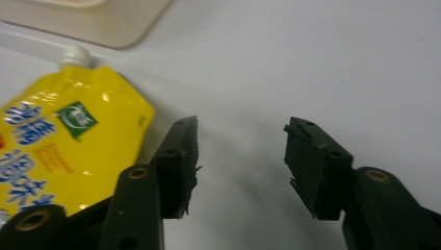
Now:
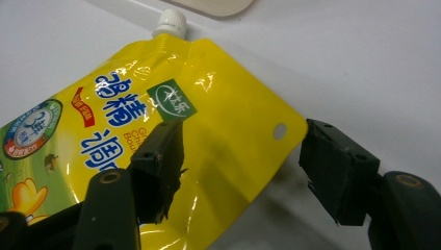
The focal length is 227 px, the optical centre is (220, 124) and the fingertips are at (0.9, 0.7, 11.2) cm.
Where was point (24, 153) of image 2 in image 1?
out of view
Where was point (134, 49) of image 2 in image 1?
[43, 81]
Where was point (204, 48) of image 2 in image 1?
[104, 74]
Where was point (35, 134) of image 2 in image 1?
out of view
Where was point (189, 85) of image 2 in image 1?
[92, 104]
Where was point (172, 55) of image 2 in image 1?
[77, 82]
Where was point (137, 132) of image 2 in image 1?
[48, 147]
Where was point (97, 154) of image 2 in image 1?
[7, 171]
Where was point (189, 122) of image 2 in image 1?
[93, 132]
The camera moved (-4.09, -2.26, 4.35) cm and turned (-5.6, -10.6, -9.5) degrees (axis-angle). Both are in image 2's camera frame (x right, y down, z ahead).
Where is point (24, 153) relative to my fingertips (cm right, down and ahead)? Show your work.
Same point in image 1: out of view, so can't triangulate
Depth ≈ 13.2 cm
Right of the camera = (x − centre x) × depth / focal length = (24 − 220) × 13.2 / 227 = -11.4 cm
Down from the camera = (y − centre y) × depth / focal length = (153 − 124) × 13.2 / 227 = 1.7 cm
Offset = (right, down, depth) − fingertips = (-11.4, 1.7, 13.2) − (0.9, 0.7, 11.2) = (-12.3, 1.0, 2.0) cm
Is that point where the fingertips would close? no
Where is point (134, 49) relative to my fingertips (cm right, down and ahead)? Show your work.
Same point in image 1: (43, 81)
Lens distortion: small, but the parallax is too slight for a reliable depth
Depth ≈ 16.5 cm
Right of the camera = (x − centre x) × depth / focal length = (134 − 220) × 16.5 / 227 = -6.3 cm
Down from the camera = (y − centre y) × depth / focal length = (49 − 124) × 16.5 / 227 = -5.5 cm
Offset = (right, down, depth) − fingertips = (-6.3, -5.5, 16.5) − (0.9, 0.7, 11.2) = (-7.2, -6.2, 5.3) cm
Is that point where the fingertips would close? no
